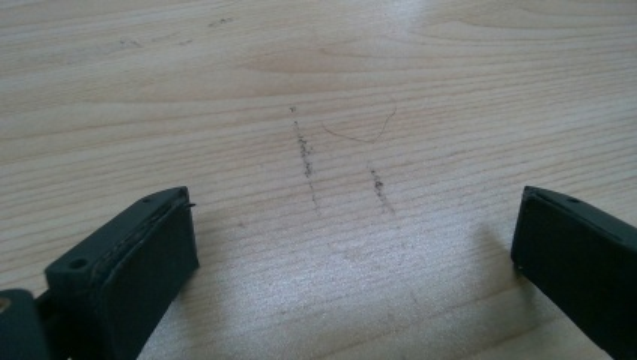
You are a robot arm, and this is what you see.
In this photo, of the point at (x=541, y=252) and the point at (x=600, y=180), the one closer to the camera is the point at (x=541, y=252).
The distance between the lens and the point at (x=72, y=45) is 13.8 cm.
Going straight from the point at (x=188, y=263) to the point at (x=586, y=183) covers 12.7 cm.
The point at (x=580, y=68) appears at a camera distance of 13.0 cm.
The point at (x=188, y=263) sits 8.9 cm from the camera.
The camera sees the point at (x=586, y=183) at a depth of 10.7 cm.
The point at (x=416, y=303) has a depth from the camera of 9.1 cm.
